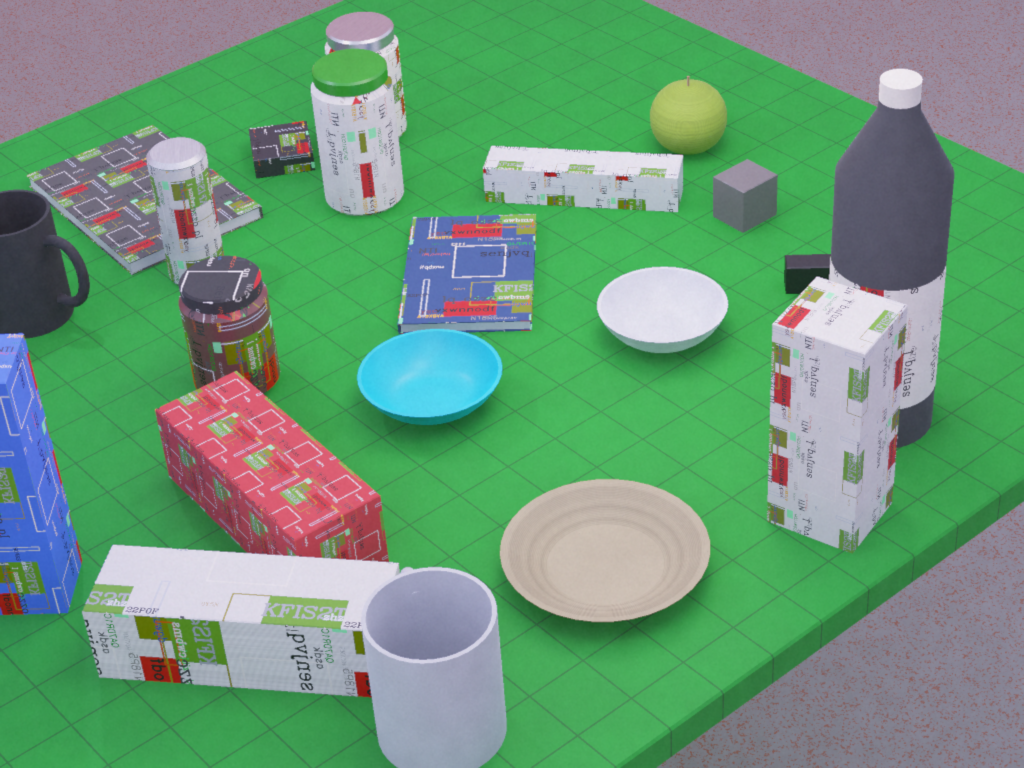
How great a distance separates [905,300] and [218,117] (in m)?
0.86

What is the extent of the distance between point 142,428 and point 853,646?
100.6 centimetres

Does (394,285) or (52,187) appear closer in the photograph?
(394,285)

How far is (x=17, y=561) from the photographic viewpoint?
1448 millimetres

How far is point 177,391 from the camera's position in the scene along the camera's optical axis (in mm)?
1692

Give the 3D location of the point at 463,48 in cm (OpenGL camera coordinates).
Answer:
(-5.3, 36.8, -215.6)

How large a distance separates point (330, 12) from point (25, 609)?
0.98 metres

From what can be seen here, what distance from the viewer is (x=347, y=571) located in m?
1.40

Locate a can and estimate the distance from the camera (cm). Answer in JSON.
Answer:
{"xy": [184, 203], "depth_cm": 175.5}

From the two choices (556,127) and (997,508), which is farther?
(556,127)

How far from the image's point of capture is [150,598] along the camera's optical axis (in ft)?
4.56

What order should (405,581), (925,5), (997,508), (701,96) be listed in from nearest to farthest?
(405,581) < (997,508) < (701,96) < (925,5)

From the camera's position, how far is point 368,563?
140.5cm

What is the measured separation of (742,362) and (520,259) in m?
0.24

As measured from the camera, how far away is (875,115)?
143.9 cm

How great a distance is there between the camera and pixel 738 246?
5.967 feet

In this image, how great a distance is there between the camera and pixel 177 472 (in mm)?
1578

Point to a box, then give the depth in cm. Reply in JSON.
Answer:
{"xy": [267, 476], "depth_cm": 148.3}

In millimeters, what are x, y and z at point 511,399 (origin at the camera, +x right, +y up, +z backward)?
(0, -13, -1656)
